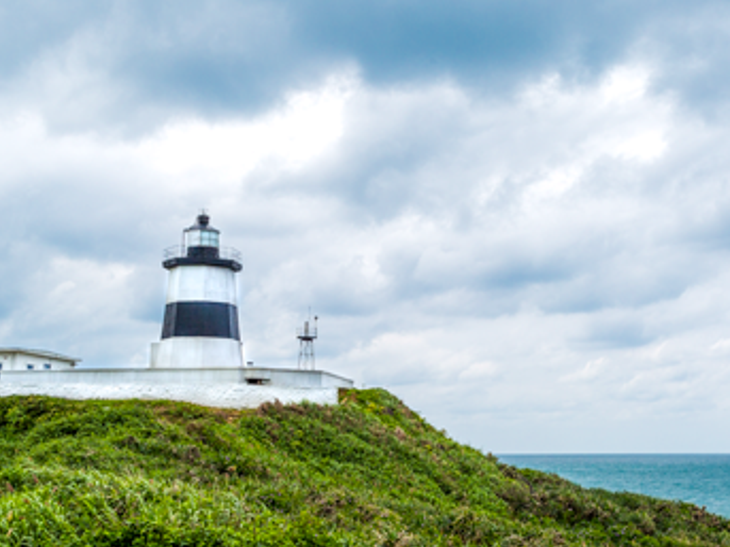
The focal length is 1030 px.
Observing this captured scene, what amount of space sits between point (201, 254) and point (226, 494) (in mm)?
21697

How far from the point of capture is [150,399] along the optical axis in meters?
28.3

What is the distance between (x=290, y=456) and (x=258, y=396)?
5.81 m

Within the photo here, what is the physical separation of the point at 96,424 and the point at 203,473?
237 inches

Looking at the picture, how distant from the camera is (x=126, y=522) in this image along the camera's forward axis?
36.1 ft

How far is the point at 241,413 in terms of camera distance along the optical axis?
2583cm

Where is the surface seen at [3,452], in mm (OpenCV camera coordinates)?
(-7339, 3676, 21238)

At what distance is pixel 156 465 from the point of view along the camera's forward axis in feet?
59.9

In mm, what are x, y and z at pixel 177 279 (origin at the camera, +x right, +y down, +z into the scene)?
(-6170, 278, 34684)

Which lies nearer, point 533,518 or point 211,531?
point 211,531

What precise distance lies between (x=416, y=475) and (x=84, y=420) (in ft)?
25.1

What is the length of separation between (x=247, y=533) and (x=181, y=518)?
1026 mm

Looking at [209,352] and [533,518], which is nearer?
[533,518]

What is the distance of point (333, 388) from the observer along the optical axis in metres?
30.4

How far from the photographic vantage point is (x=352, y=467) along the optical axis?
22.5 m

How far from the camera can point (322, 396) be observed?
1166 inches

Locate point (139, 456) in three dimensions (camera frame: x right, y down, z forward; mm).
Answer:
(-4113, 3376, 18922)

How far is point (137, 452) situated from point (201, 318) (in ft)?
48.7

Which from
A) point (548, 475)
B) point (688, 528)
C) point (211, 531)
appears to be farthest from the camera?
point (548, 475)

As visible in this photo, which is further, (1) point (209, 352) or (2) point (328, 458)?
(1) point (209, 352)

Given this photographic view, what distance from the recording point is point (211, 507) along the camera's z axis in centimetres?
1210

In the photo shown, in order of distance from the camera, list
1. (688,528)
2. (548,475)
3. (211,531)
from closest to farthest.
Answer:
(211,531) < (688,528) < (548,475)

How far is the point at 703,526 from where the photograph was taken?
2209 centimetres
